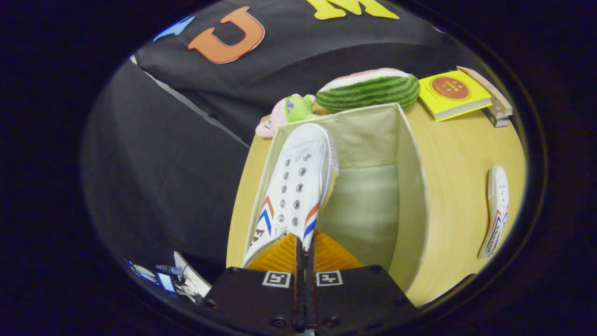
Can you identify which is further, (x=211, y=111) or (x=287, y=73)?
(x=211, y=111)

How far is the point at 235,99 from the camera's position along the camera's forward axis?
0.600m

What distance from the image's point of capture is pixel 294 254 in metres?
0.096

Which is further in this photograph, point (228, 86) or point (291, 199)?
point (228, 86)

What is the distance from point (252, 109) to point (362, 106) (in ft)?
1.826

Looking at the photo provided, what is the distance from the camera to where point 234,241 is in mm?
335

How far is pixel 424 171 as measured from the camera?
10.4cm

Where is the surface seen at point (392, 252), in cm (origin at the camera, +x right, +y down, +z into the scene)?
(15.0, 15.8, 17.7)

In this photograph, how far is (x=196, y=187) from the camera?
1.971 ft

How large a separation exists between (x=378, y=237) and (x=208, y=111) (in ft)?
3.155

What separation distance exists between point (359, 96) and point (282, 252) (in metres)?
0.358

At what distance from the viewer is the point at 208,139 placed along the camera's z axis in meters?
0.666

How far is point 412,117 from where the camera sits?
307mm

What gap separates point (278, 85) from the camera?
20.89 inches

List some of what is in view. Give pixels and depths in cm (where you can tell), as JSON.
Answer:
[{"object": "open beige fabric storage box", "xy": [411, 196], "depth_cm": 14.4}, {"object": "yellow book", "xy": [452, 93]}, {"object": "round pale wooden tabletop", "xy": [457, 154]}, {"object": "watermelon-slice plush", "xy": [368, 88], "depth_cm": 26.7}]

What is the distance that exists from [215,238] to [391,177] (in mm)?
853

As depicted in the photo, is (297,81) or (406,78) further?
(297,81)

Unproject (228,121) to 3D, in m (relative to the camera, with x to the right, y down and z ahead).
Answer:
(-0.428, -0.317, 0.745)
